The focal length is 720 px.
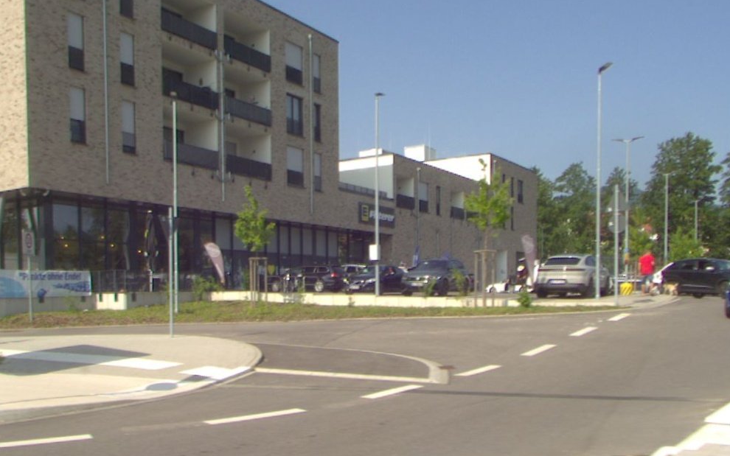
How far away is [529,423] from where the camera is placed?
876cm

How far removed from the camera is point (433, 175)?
6339cm

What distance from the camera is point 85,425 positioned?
8.65 meters

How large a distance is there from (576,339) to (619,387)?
6.00 m

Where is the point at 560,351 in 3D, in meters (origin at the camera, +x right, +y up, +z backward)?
(4.29, -2.62, -16.14)

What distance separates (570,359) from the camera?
14947mm

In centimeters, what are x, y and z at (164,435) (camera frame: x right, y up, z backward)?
(-234, -231, -811)

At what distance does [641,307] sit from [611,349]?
836 cm

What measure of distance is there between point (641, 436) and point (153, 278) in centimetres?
2763

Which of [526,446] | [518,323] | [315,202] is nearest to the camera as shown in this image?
[526,446]

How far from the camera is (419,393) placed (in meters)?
11.3

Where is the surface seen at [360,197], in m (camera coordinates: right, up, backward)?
(-0.38, 2.07, -52.74)

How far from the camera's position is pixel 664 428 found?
843cm

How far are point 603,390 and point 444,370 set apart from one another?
334cm

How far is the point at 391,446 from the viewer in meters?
7.45

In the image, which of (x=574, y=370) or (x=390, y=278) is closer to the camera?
(x=574, y=370)

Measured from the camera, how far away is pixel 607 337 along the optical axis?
17.7 m

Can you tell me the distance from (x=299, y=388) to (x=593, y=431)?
17.1 feet

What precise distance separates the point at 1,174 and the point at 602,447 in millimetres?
29607

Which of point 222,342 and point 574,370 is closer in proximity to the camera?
point 574,370

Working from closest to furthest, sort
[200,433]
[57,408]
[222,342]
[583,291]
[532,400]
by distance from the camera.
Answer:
[200,433] < [57,408] < [532,400] < [222,342] < [583,291]

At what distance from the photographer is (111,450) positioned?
282 inches

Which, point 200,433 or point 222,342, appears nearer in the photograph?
point 200,433
